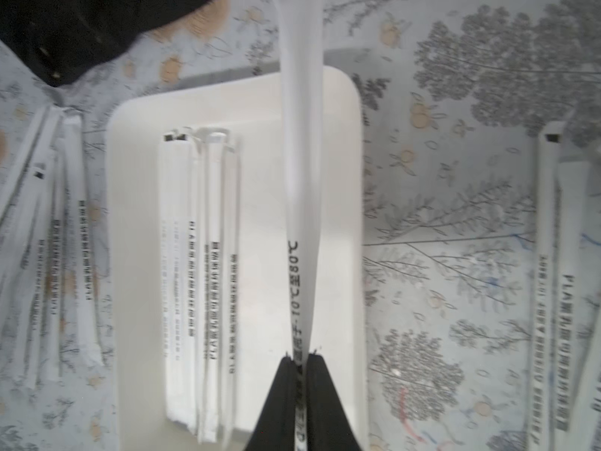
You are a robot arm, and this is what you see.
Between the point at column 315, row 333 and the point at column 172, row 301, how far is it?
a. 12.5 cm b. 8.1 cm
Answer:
a
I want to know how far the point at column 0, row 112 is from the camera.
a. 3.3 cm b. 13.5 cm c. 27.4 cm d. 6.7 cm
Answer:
c
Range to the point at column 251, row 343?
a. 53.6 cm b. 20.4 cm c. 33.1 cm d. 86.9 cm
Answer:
b
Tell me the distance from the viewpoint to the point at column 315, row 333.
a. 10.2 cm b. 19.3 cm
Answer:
b
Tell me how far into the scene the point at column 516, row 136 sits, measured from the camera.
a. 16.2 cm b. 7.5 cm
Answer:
a
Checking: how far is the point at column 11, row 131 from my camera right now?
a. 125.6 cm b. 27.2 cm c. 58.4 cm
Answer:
b
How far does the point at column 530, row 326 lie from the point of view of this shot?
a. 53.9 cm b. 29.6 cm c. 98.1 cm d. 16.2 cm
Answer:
d
